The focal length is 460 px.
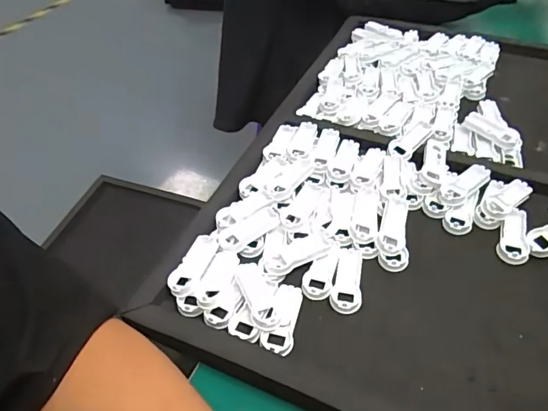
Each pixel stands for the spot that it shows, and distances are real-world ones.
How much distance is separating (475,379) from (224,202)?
0.780 feet

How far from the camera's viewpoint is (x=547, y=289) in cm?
36.4

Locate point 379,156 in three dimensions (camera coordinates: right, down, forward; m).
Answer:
(0.102, -0.047, 0.451)

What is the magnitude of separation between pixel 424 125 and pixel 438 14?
0.280 metres

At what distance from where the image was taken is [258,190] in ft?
1.394

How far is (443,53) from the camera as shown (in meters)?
0.576

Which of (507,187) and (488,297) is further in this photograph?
(507,187)

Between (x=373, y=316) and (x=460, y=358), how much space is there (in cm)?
6.5

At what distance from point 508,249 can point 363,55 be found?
1.029ft

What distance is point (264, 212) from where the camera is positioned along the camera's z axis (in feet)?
1.323

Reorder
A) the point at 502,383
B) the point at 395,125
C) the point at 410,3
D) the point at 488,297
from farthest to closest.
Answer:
the point at 410,3 → the point at 395,125 → the point at 488,297 → the point at 502,383

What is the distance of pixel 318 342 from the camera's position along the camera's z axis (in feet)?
1.091

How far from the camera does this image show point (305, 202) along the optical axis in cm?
41.5

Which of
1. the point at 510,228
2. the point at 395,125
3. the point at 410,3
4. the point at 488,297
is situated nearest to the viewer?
the point at 488,297

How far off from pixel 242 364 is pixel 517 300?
0.214 m

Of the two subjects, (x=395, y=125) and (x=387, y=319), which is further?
(x=395, y=125)

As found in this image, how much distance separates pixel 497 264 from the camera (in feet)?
1.244

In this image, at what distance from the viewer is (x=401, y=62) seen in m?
0.574

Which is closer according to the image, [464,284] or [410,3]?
[464,284]

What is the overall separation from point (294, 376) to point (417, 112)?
1.036ft

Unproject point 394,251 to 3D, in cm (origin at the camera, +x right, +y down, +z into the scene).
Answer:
(9.8, 3.8, 37.9)

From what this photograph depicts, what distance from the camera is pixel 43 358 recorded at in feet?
0.867

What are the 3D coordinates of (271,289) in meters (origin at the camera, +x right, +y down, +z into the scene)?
(-0.002, 0.065, 0.359)
